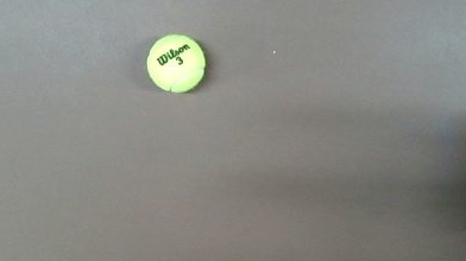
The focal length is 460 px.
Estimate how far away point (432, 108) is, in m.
0.595
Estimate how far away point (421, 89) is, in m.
0.591
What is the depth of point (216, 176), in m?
0.610
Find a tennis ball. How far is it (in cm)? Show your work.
Location: (176, 65)
Endpoints: (146, 64), (206, 64)
Size in pixels = 206 - 146 = 60 px
Real size: about 6.9 cm
Distance = focal length * real size / size in pixels = 460 * 6.9 / 60 = 52.9 cm
